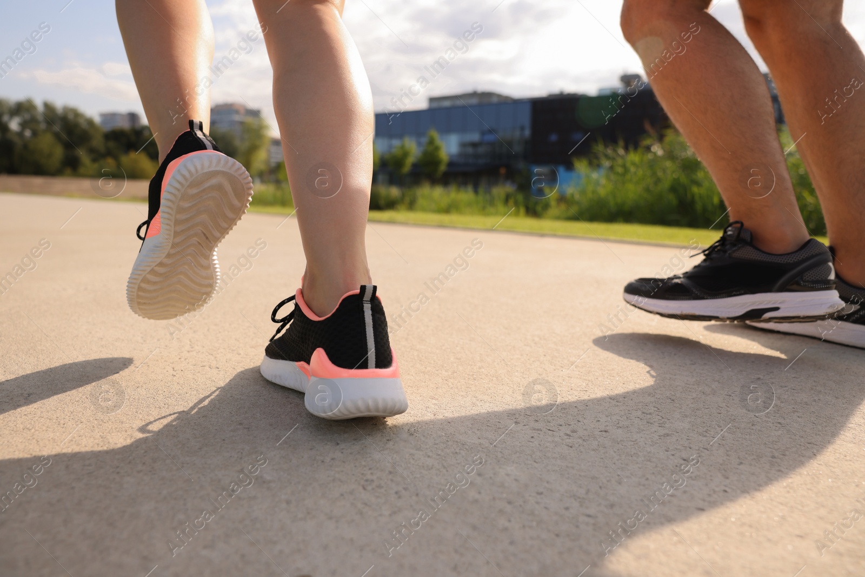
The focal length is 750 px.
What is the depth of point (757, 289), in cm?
97.1
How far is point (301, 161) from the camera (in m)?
0.795
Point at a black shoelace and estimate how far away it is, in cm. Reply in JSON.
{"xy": [723, 240], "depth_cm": 101.5}
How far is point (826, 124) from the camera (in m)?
1.004
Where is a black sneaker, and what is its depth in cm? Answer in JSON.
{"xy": [745, 283], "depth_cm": 98.0}
